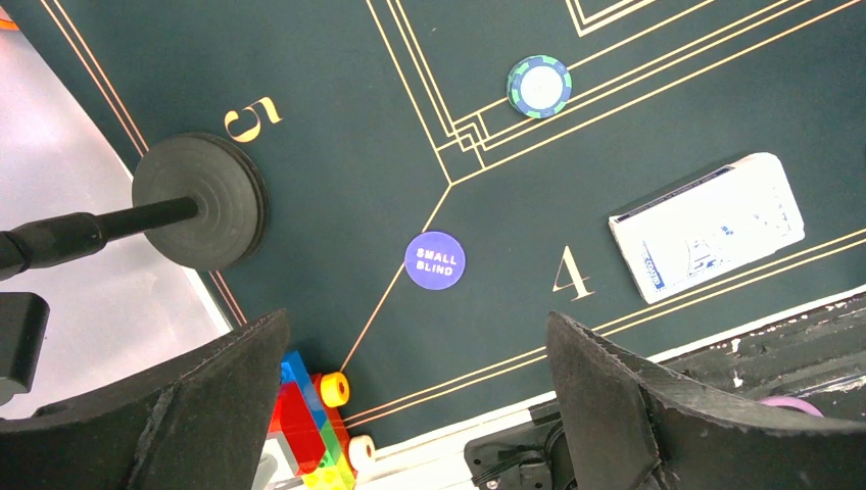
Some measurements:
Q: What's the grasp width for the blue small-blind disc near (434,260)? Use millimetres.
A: about 48 mm
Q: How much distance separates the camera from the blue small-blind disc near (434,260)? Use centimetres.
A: about 34.5 cm
